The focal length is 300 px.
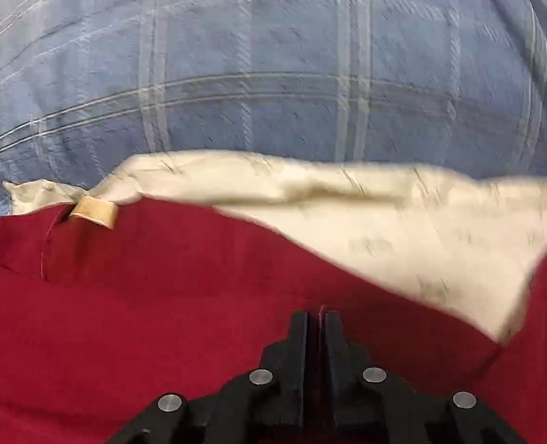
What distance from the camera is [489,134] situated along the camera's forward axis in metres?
0.161

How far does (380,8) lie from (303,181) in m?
0.134

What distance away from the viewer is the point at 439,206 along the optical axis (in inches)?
7.72

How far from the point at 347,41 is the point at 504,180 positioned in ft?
0.512

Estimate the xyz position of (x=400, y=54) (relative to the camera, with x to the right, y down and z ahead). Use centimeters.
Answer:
(7.7, -10.9, 15.5)

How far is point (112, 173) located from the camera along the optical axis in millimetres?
225

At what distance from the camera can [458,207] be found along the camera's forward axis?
0.192 metres

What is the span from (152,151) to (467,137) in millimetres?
232

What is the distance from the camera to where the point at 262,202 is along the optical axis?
0.217 m

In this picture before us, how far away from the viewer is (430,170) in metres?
0.186

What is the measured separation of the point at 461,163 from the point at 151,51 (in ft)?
0.786

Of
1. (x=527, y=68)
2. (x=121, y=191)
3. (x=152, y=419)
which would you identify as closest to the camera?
(x=152, y=419)

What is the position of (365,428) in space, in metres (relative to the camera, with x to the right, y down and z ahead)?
(0.022, 0.051, 0.058)

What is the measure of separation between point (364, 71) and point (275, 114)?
6.5 cm

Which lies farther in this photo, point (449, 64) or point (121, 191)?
point (121, 191)

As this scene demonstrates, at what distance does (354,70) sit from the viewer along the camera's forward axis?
0.167 metres

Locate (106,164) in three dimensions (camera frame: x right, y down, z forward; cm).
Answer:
(-14.4, -5.0, 22.2)

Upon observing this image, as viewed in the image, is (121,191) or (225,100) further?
(121,191)

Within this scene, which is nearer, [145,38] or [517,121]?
[517,121]

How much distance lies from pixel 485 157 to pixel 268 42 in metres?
0.171

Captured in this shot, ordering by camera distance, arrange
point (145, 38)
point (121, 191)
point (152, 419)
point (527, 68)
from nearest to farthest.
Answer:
1. point (152, 419)
2. point (527, 68)
3. point (145, 38)
4. point (121, 191)

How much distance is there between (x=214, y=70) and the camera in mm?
181

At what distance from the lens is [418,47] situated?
149mm
